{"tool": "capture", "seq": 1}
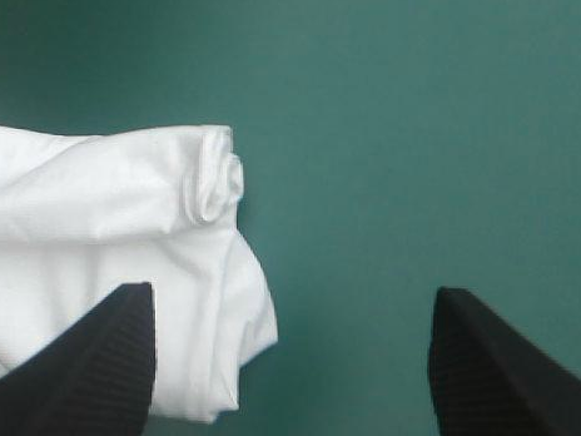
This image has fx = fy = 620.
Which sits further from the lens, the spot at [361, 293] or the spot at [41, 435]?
The spot at [361, 293].
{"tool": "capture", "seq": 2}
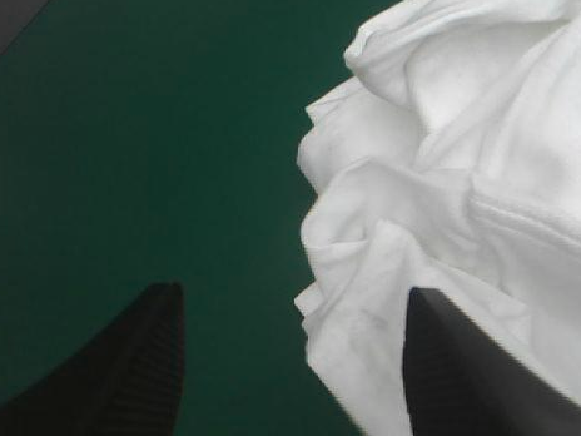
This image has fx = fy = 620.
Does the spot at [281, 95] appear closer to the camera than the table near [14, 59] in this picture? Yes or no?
Yes.
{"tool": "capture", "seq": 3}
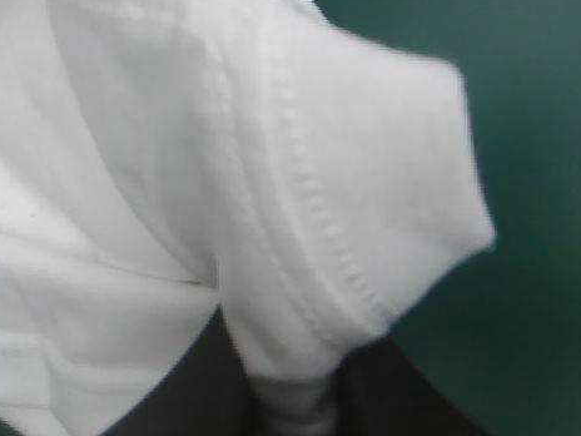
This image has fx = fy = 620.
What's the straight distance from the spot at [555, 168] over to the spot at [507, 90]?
2.0 centimetres.
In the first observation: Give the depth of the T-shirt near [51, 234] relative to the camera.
31.9 centimetres.
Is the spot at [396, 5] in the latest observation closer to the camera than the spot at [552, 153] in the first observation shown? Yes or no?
Yes.
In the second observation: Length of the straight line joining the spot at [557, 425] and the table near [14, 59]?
59.2 centimetres.
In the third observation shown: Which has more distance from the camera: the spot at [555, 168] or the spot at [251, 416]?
The spot at [555, 168].
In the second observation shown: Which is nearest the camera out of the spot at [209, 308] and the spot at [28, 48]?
The spot at [209, 308].
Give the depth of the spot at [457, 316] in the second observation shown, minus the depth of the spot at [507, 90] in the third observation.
-3.2 centimetres.
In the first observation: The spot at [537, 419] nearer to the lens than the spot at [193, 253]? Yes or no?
Yes.
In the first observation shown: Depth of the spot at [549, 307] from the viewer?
33.7 centimetres.
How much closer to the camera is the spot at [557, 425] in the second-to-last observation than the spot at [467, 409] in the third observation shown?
7.6 centimetres.
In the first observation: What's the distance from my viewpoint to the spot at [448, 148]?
34.7 centimetres.
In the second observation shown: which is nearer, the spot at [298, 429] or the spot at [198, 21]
The spot at [298, 429].
